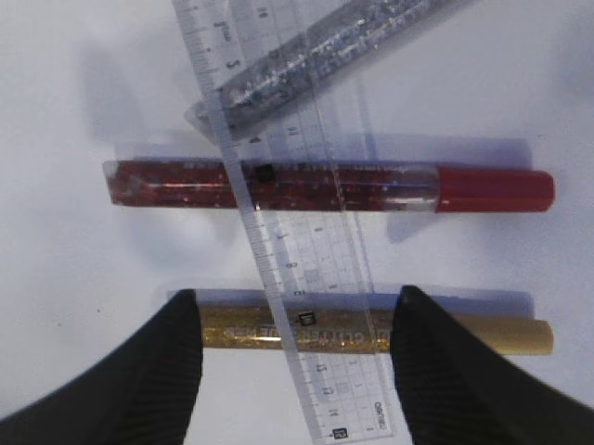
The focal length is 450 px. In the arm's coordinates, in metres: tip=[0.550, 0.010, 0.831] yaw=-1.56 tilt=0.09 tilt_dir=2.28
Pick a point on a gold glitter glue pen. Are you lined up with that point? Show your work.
Gold glitter glue pen: at (371, 332)
Where the gripper would land: (298, 246)
Error right in the picture ≈ 0.025 m
Error up in the picture ≈ -0.030 m
Picture right, in the arm's axes = (cos(yaw), sin(yaw)) = (cos(-1.56), sin(-1.56)) = (0.011, -1.000)
Picture up, in the arm's axes = (-sin(yaw), cos(yaw)) = (1.000, 0.011)
Move = error right × picture right + error up × picture up = 0.025 × (0.011, -1.000) + (-0.030) × (1.000, 0.011) = (-0.030, -0.025) m
New position = tip + move = (0.550, 0.010) + (-0.030, -0.025) = (0.520, -0.015) m
Distance to move = √((-0.030)² + (-0.025)²) = 0.039 m
Lined up (within 0.02 m)? 0.039 ≥ 0.02, so no
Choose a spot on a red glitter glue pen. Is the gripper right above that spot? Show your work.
Red glitter glue pen: at (325, 185)
Where the gripper would land: (298, 246)
Error right in the picture ≈ 0.007 m
Error up in the picture ≈ 0.022 m
Picture right, in the arm's axes = (cos(yaw), sin(yaw)) = (cos(-1.56), sin(-1.56)) = (0.011, -1.000)
Picture up, in the arm's axes = (-sin(yaw), cos(yaw)) = (1.000, 0.011)
Move = error right × picture right + error up × picture up = 0.007 × (0.011, -1.000) + 0.022 × (1.000, 0.011) = (0.022, -0.007) m
New position = tip + move = (0.550, 0.010) + (0.022, -0.007) = (0.572, 0.003) m
Distance to move = √(0.022² + (-0.007)²) = 0.023 m
Lined up (within 0.02 m)? 0.023 ≥ 0.02, so no
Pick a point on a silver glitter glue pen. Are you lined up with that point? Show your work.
Silver glitter glue pen: at (325, 51)
Where the gripper would land: (298, 246)
Error right in the picture ≈ 0.007 m
Error up in the picture ≈ 0.059 m
Picture right, in the arm's axes = (cos(yaw), sin(yaw)) = (cos(-1.56), sin(-1.56)) = (0.011, -1.000)
Picture up, in the arm's axes = (-sin(yaw), cos(yaw)) = (1.000, 0.011)
Move = error right × picture right + error up × picture up = 0.007 × (0.011, -1.000) + 0.059 × (1.000, 0.011) = (0.059, -0.006) m
New position = tip + move = (0.550, 0.010) + (0.059, -0.006) = (0.609, 0.004) m
Distance to move = √(0.059² + (-0.006)²) = 0.059 m
Lined up (within 0.02 m)? 0.059 ≥ 0.02, so no
